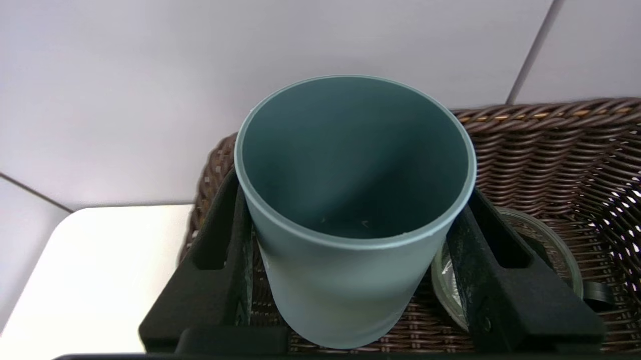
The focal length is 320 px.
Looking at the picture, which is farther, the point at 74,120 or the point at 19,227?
the point at 19,227

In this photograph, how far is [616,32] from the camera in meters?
0.149

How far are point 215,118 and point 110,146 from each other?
0.096 m

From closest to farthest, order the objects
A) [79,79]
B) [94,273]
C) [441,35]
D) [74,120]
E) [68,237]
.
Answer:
[441,35], [79,79], [74,120], [94,273], [68,237]

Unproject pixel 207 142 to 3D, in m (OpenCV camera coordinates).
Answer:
(-0.081, -0.028, 0.232)

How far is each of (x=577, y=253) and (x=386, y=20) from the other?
21.4 centimetres

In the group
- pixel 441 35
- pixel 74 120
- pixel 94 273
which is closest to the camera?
pixel 441 35

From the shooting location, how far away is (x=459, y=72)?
17.2 centimetres

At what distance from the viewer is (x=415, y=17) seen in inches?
5.77

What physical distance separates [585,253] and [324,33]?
235mm

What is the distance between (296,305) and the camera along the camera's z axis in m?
0.113

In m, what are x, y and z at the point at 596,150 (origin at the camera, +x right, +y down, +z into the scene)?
(0.171, -0.020, 0.198)

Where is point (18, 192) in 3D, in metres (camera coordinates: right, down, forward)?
(-0.282, 0.010, 0.299)

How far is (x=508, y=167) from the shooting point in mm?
213

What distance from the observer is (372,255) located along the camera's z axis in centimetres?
7.9

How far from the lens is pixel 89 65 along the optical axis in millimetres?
177

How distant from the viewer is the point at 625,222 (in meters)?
0.214

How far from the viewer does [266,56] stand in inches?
6.61

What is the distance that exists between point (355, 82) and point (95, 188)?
0.949 ft

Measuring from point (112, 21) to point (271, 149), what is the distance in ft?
0.354

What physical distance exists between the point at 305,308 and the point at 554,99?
0.183m

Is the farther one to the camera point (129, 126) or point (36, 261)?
point (36, 261)

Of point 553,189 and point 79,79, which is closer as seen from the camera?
point 79,79
